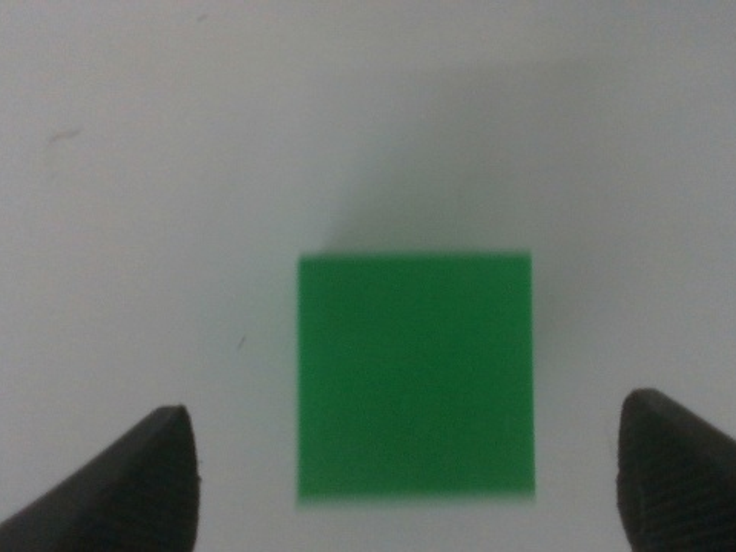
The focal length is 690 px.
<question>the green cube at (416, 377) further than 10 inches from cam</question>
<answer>no</answer>
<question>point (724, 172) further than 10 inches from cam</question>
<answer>no</answer>
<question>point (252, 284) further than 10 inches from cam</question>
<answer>no</answer>
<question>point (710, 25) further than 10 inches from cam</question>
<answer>no</answer>
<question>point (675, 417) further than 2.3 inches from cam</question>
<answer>yes</answer>
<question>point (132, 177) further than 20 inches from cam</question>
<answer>no</answer>
